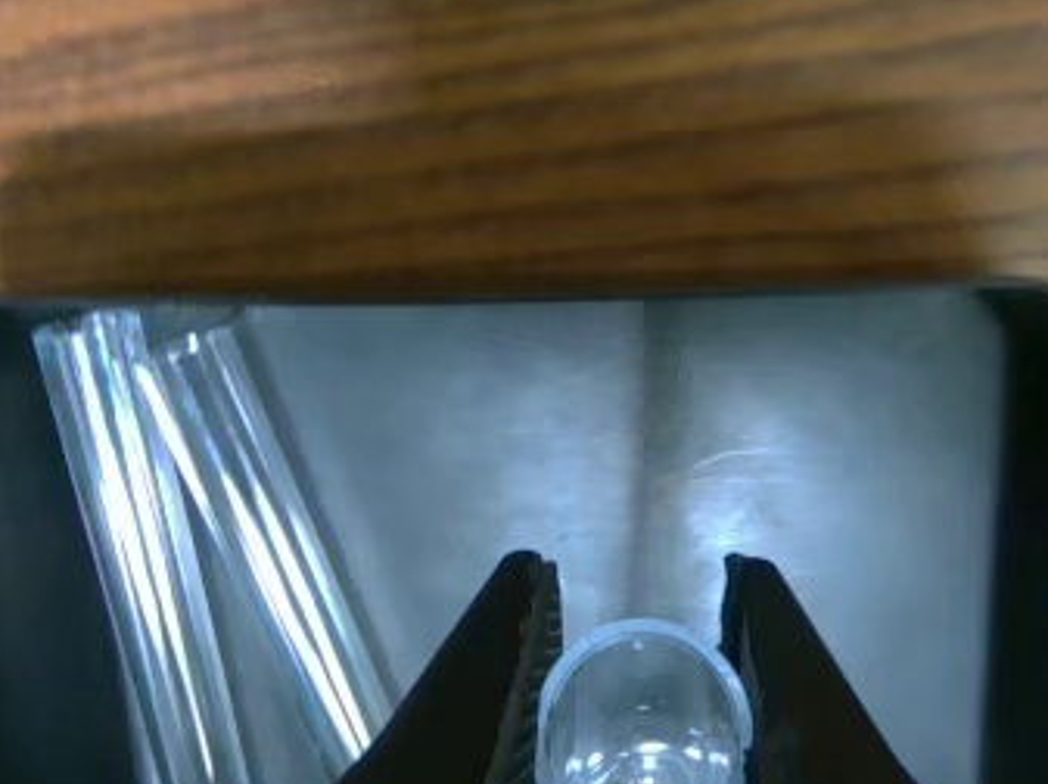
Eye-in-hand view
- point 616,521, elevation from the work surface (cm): 0.0
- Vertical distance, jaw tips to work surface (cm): 8.1
